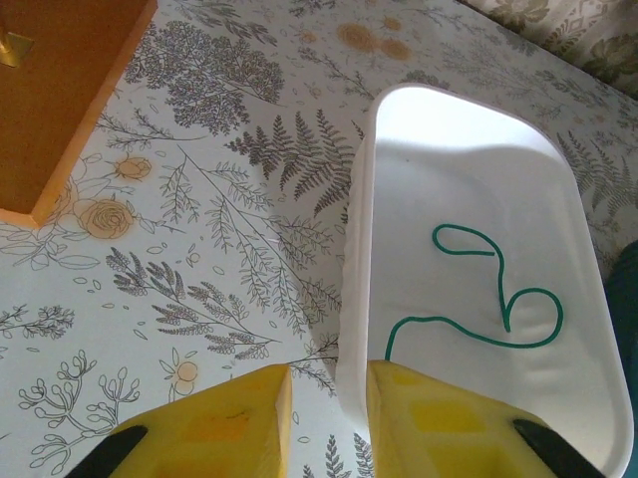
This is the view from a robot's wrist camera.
Where is the flat orange-brown block located at (60, 90) relative to the white oblong plastic tray located at (449, 160) in the image, left or right? left
With a forward move of 29 centimeters, do the fingertips end up short of where they'd be level with the flat orange-brown block located at (60, 90)? Answer yes or no. no
Would the fingertips end up beyond the white oblong plastic tray located at (449, 160) if the gripper moved forward exactly 43 centimeters? Answer yes or no. yes
